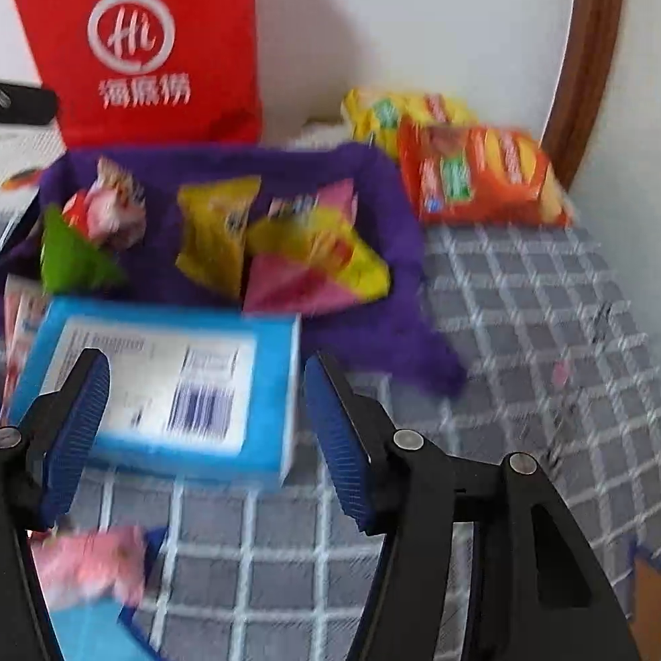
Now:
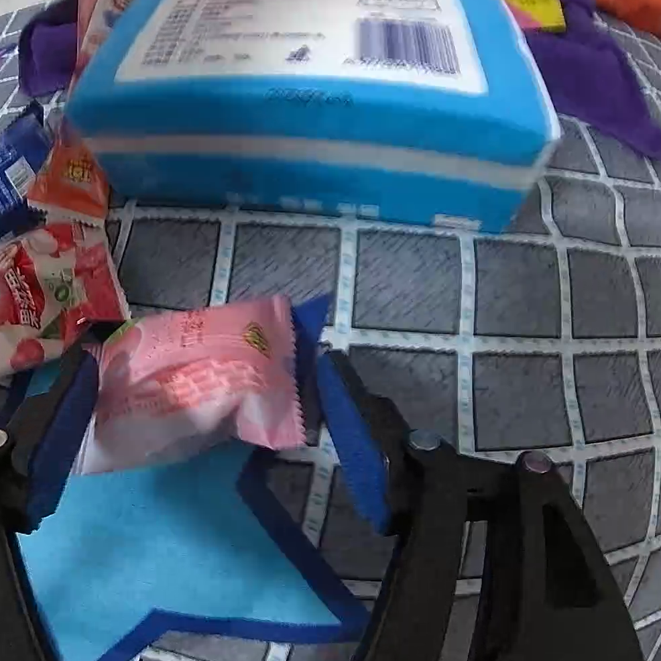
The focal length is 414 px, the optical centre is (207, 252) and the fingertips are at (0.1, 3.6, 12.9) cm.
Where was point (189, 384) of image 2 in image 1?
[87, 573]
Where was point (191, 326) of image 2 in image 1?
[88, 543]
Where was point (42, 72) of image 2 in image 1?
out of view
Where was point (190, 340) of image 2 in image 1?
[88, 551]
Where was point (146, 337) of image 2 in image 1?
[65, 549]
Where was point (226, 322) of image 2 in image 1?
[107, 542]
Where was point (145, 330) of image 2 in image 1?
[64, 544]
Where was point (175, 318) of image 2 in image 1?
[80, 539]
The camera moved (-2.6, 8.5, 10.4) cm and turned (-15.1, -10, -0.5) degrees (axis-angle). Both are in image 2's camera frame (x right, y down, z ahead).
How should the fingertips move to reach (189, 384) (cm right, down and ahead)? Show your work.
Same point in image 1: (87, 573)
Lens distortion: too large to triangulate
Depth by eye ≈ 10.5 cm
Right of the camera ≈ -0.5 cm
Down from the camera ≈ 3.5 cm
Offset = (right, down, depth) - fingertips = (-0.5, 3.5, 10.5) - (0.1, 3.6, 12.9) = (-0.6, -0.1, -2.4) cm
Between the fingers? yes
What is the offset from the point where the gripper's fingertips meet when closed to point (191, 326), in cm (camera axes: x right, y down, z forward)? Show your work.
Same point in image 1: (88, 543)
Lens distortion: too large to triangulate
Depth by eye ≈ 11.6 cm
Right of the camera = (x - centre x) * depth / focal length = (191 - 207) * 11.6 / 414 = -0.4 cm
Down from the camera = (y - centre y) * depth / focal length = (326 - 252) * 11.6 / 414 = 2.1 cm
Offset = (right, down, depth) - fingertips = (-0.4, 2.1, 11.6) - (0.1, 3.6, 12.9) = (-0.5, -1.5, -1.3) cm
Between the fingers? no
